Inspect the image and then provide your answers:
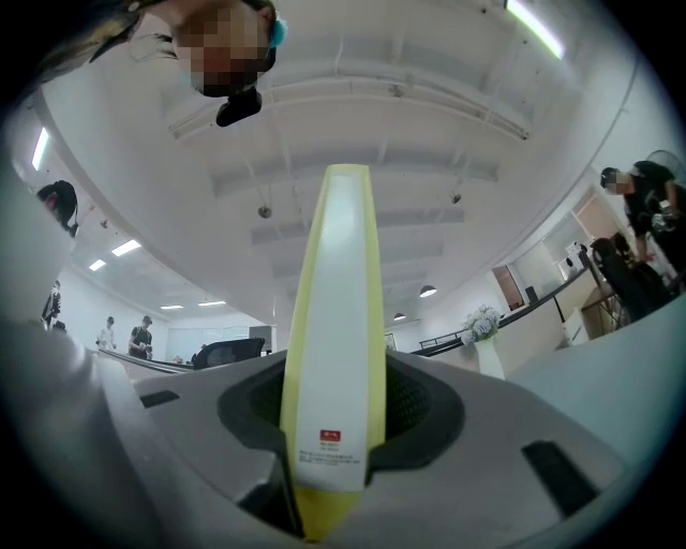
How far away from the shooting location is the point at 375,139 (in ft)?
6.674

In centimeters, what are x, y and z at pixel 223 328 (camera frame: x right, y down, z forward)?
(-416.0, 199.3, 471.0)

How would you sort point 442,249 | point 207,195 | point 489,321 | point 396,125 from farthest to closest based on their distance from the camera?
point 442,249, point 207,195, point 396,125, point 489,321

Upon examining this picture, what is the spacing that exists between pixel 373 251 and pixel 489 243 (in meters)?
4.669

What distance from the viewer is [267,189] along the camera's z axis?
239.1cm

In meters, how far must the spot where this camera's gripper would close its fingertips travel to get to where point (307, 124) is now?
2.636

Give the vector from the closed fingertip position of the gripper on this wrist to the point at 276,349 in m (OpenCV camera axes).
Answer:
(-2.185, 2.485, 4.666)

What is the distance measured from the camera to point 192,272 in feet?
6.579

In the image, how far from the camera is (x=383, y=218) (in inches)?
141.43

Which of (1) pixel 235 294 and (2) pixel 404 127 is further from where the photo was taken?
(1) pixel 235 294

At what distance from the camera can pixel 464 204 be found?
3220mm

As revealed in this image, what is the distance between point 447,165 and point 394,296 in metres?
4.856

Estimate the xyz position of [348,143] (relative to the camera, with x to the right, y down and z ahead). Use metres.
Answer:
(0.086, -1.931, 2.063)

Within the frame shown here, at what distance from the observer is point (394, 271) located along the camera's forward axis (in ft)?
17.044

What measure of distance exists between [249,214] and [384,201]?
8.965 feet

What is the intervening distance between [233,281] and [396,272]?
4.684 metres

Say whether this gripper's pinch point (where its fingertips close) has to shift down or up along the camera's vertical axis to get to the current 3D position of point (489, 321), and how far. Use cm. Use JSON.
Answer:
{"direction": "down", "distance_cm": 13.0}

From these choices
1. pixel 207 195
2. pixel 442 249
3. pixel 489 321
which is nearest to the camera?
pixel 489 321

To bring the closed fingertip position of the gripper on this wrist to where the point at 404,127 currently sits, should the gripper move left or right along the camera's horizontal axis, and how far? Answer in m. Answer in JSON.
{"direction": "right", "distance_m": 0.913}

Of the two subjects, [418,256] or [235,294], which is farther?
[418,256]

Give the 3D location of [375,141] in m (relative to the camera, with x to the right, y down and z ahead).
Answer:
(0.496, -1.989, 2.053)

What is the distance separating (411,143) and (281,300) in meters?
5.394

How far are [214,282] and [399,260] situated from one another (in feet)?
15.501

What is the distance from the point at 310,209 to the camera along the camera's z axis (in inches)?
120.82

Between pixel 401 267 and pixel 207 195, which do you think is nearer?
pixel 207 195

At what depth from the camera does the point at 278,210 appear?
2.905 meters

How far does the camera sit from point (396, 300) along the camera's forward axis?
641.4 cm
